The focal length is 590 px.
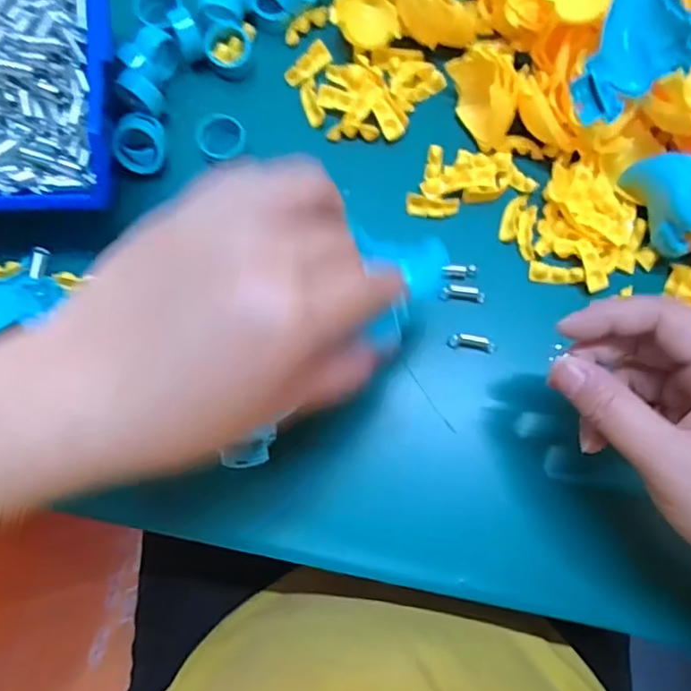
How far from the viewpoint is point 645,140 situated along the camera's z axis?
345mm

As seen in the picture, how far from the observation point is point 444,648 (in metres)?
0.323

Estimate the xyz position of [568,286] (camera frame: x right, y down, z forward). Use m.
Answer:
(0.129, -0.032, 0.337)

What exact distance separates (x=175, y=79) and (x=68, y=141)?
81 millimetres

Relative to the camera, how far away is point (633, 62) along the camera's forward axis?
12.57 inches

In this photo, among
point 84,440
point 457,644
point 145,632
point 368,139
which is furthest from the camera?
point 145,632

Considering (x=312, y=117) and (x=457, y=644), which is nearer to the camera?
(x=457, y=644)

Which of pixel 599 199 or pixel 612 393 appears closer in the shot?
pixel 612 393

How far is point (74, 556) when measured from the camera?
0.594 m

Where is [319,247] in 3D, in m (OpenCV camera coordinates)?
(-0.008, -0.032, 0.213)

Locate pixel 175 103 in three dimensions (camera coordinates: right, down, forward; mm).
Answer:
(-95, -136, 378)

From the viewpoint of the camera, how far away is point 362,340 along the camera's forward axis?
0.761ft

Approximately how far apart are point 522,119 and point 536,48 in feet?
0.116

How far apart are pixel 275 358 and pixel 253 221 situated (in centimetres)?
4.3

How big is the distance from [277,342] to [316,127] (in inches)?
8.50

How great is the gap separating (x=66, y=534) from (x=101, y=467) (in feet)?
1.406

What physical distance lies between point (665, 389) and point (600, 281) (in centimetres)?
9.5

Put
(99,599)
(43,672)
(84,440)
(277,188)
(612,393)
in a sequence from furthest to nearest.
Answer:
1. (99,599)
2. (43,672)
3. (612,393)
4. (277,188)
5. (84,440)

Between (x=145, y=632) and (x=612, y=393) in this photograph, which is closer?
(x=612, y=393)

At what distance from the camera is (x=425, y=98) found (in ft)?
1.223

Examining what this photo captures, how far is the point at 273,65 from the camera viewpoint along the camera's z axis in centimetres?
38.7

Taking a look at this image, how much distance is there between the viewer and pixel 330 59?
0.378m

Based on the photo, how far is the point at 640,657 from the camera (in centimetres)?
50.1
